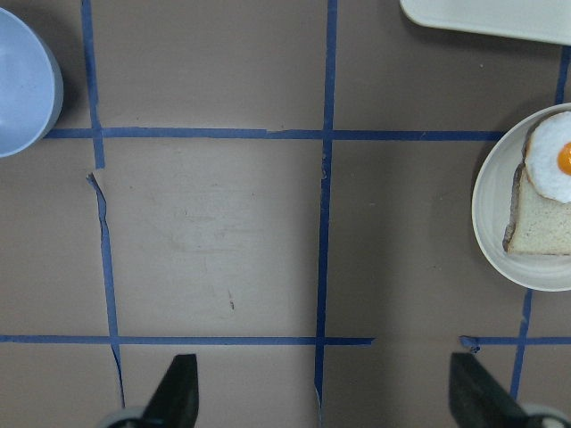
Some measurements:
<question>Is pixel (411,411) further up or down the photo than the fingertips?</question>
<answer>Pixel (411,411) is further down in the photo.</answer>
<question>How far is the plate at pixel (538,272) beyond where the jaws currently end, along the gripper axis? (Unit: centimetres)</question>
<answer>In the pointing direction, the distance still to close between the jaws and the plate at pixel (538,272) is 29.8 cm.</answer>
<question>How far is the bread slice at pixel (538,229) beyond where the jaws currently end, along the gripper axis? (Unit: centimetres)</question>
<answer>In the pointing direction, the distance still to close between the jaws and the bread slice at pixel (538,229) is 28.5 cm.</answer>
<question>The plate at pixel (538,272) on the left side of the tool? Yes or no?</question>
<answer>No</answer>
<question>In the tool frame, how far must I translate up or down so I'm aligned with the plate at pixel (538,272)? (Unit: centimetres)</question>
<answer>The gripper's vertical error to the plate at pixel (538,272), expressed in its own frame, is 3.9 cm down.</answer>
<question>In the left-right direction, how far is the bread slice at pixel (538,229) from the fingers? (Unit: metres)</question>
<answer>Relative to the jaws, the side-to-side position of the bread slice at pixel (538,229) is 0.253 m right.</answer>
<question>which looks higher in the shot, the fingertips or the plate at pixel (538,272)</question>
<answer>In the shot, the plate at pixel (538,272) appears higher than the fingertips.</answer>
